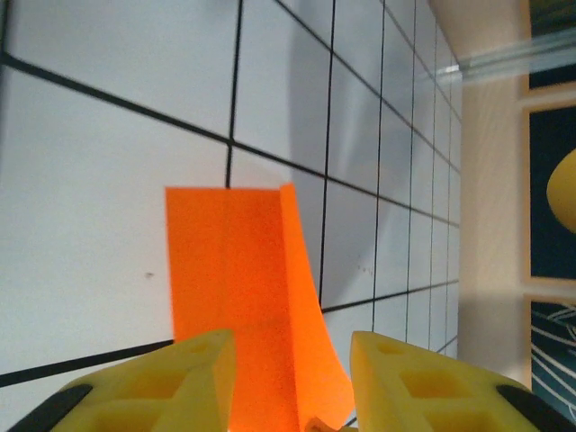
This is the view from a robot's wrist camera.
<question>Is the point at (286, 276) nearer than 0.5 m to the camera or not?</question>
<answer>Yes.</answer>
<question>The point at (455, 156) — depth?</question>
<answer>Roughly 63.7 cm.</answer>
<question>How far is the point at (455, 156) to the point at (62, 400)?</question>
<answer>Roughly 68.6 cm.</answer>
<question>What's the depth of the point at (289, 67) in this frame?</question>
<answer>Roughly 23.1 cm.</answer>
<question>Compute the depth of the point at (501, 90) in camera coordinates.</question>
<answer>Roughly 69.0 cm.</answer>
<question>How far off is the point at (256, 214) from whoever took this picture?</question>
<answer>Roughly 20.6 cm.</answer>
